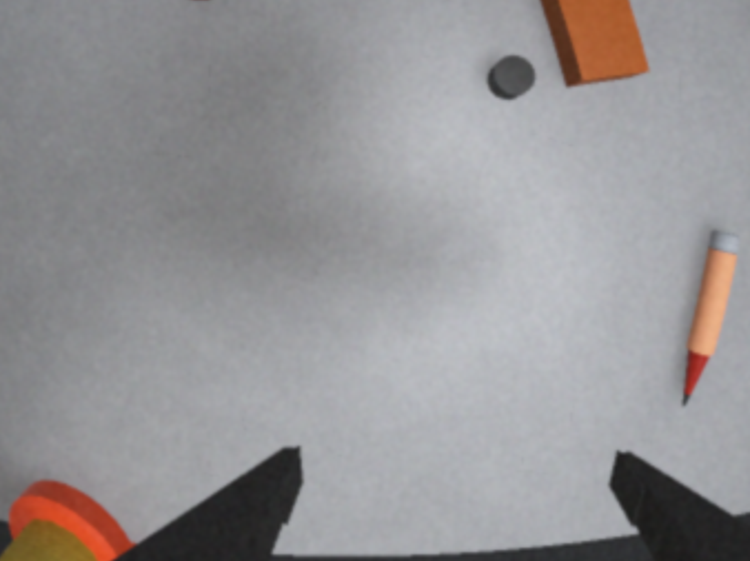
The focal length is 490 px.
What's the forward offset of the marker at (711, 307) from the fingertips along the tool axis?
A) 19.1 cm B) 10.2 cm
B) 10.2 cm
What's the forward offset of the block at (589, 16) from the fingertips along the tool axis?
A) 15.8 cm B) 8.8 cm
B) 8.8 cm
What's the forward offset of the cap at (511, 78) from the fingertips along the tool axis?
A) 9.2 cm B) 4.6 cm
A) 9.2 cm
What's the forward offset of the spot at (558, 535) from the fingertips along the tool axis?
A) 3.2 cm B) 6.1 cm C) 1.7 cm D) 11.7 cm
D) 11.7 cm
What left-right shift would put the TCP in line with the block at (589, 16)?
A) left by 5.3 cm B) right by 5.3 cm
B) right by 5.3 cm
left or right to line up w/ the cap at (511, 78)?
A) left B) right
B) right
